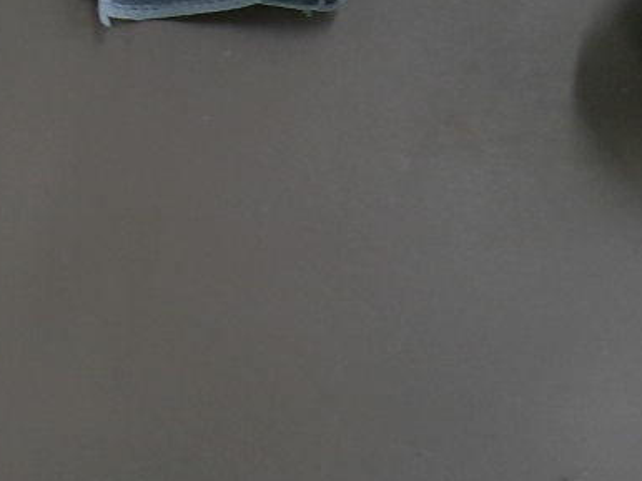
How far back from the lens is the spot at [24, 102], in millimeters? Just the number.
321
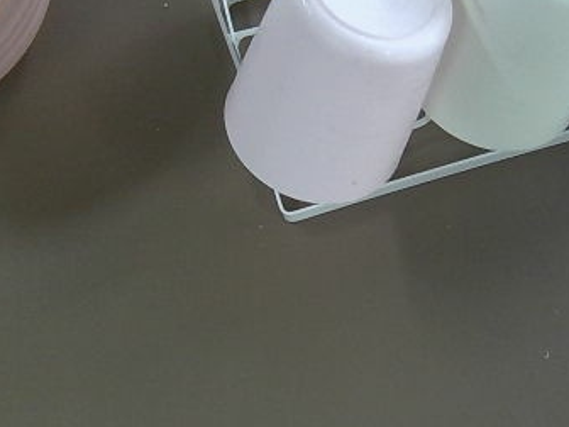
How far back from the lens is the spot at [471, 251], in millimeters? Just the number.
386
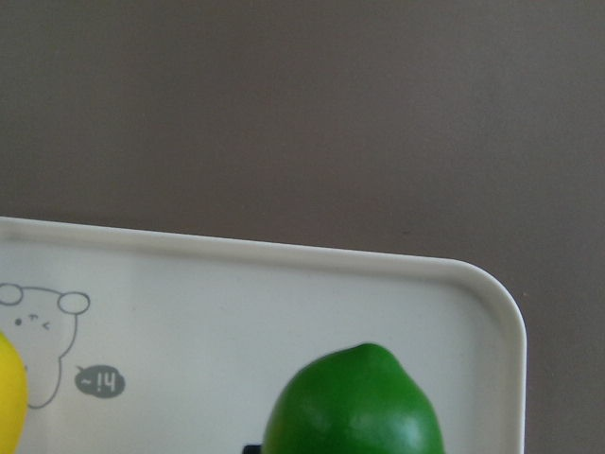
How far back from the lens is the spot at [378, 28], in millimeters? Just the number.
245
